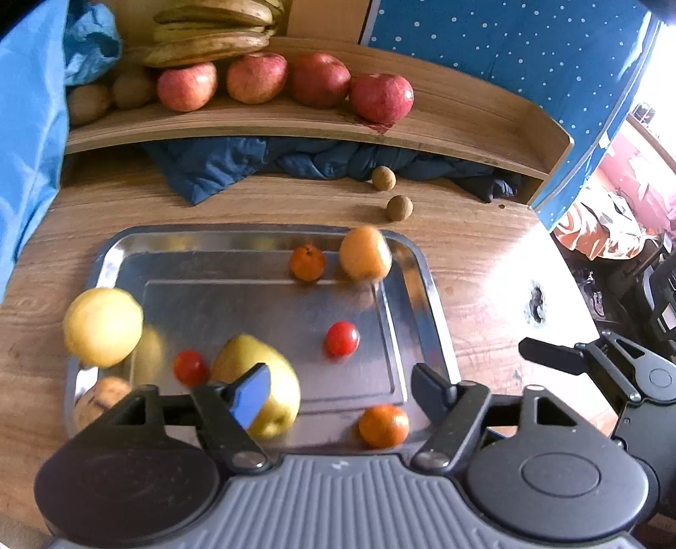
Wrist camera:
In this image, would the cherry tomato at (341, 336) be right or left of the yellow round fruit at (104, 319)?
[a] right [b] left
-> a
Seen from the wrist camera, is moving the yellow round fruit at (104, 319) toward the orange fruit at (383, 425) a move to the right or to the left?
[a] right [b] left
-> a
Quick check: is the cherry tomato at (341, 336) more than 1 centimeter wide?
[a] Yes [b] No
-> a
In the image, is the orange fruit at (383, 425) down or up with respect to the yellow round fruit at (104, 319)?
[a] up [b] down
-> b
With the orange fruit at (383, 425) as the fixed target, is the cherry tomato at (341, 336) moved down or up in the image?
[a] down [b] up
-> a
